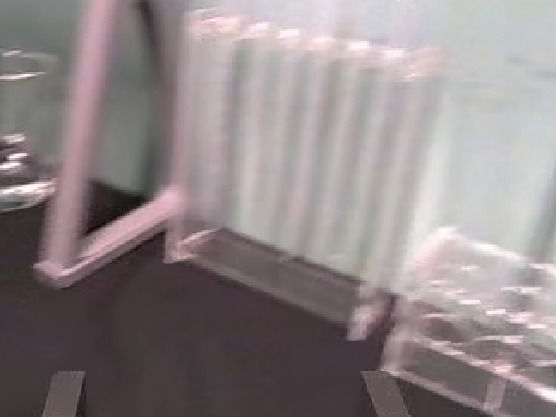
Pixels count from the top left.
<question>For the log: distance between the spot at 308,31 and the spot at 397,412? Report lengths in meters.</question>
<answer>It's about 0.313 meters.</answer>
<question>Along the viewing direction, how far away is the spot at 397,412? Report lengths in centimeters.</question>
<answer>It's 15.6 centimeters away.</answer>
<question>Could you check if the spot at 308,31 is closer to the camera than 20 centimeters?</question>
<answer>No</answer>
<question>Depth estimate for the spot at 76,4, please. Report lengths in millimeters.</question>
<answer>Looks like 581 millimeters.</answer>
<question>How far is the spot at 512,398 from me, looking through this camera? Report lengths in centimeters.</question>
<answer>Depth: 41.4 centimeters.</answer>
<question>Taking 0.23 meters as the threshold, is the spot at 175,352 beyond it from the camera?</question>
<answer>Yes</answer>
